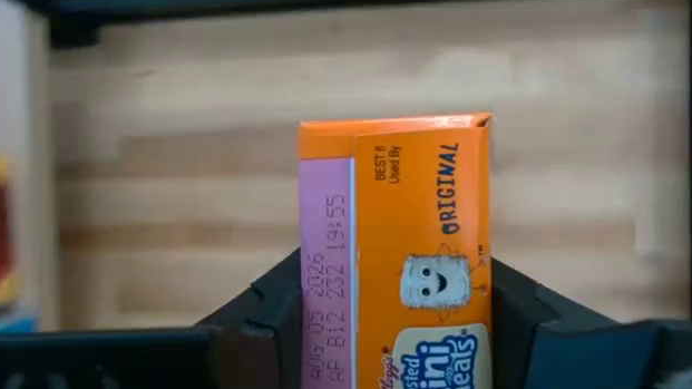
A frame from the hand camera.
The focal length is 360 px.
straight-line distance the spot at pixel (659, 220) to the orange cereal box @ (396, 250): 19.9 centimeters
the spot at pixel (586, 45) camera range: 19.5 centimeters
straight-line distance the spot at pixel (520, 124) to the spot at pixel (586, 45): 5.5 centimeters
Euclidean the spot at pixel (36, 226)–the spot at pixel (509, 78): 26.8 centimeters
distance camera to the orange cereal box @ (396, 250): 7.1 centimeters
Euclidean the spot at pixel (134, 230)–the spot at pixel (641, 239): 29.9 centimeters
